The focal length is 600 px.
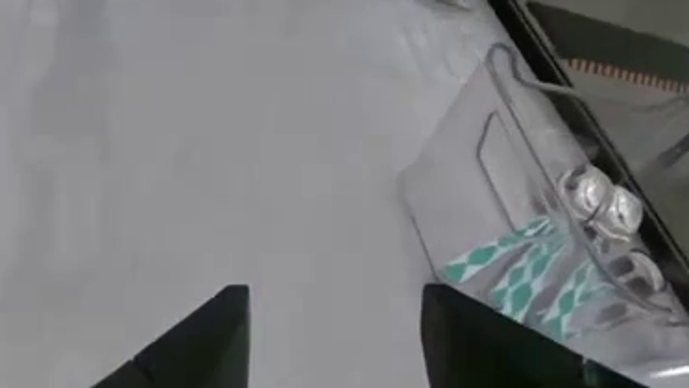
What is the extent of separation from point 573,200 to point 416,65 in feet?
0.53

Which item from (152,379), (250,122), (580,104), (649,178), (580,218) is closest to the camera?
(152,379)

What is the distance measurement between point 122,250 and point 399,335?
0.15 m

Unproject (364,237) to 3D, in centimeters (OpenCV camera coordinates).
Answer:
(1.1, 2.6, 36.1)

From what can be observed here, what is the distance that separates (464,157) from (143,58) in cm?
20.1

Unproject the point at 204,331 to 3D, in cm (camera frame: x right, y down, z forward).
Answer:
(-2.0, 1.9, 8.1)

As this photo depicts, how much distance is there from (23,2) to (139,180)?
13.6cm

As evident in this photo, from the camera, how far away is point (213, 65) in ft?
1.25

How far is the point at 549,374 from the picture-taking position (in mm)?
73

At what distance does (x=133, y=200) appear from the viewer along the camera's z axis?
292 mm

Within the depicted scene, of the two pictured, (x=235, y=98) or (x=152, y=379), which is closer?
(x=152, y=379)

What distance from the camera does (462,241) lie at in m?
0.39

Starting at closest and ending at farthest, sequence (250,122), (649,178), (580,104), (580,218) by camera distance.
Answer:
(250,122) → (580,218) → (649,178) → (580,104)

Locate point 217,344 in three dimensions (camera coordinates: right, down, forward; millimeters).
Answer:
(-17, 20, 77)

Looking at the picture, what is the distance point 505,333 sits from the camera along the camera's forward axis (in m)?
0.09

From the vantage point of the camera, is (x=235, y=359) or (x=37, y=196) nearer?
(x=235, y=359)

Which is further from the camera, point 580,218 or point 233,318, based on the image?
point 580,218

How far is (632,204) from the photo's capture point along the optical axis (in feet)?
1.64

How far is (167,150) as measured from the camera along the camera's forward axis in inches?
12.63

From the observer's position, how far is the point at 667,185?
52.2 cm

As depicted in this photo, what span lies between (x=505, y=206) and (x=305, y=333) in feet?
0.41

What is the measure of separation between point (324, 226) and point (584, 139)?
1.060 feet

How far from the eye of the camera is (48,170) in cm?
27.7
